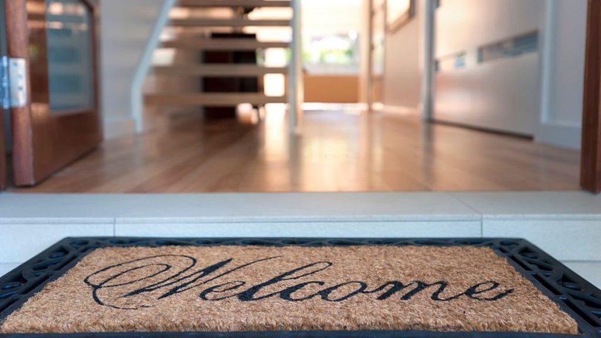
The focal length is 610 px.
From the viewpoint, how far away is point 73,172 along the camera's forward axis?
1909mm

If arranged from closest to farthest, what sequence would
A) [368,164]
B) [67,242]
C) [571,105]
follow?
[67,242], [368,164], [571,105]

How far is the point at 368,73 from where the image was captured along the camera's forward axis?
938cm

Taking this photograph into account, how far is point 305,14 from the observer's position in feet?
44.4

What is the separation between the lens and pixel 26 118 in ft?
5.17

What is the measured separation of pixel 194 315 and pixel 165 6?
152 inches

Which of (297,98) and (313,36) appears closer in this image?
(297,98)

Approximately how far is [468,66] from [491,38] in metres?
0.53

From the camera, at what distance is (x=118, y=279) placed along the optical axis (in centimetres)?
103

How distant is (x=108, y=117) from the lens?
334cm

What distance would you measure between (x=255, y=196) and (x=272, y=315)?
0.63m

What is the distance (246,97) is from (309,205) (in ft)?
9.18

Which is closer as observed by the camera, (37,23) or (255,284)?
(255,284)

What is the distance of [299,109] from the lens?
13.6 ft

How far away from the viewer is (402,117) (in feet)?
20.6

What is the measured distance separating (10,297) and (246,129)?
11.0ft

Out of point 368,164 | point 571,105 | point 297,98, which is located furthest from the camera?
point 297,98

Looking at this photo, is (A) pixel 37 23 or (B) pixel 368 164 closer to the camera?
(A) pixel 37 23

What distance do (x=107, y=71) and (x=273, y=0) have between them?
1.66 m

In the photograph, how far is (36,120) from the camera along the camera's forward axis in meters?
1.64

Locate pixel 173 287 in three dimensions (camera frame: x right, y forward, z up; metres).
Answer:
(-0.20, 0.99, -0.19)

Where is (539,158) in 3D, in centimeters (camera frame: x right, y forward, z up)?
(90, 231, 4)

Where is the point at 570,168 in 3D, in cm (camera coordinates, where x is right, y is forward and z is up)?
(87, 198, 0)
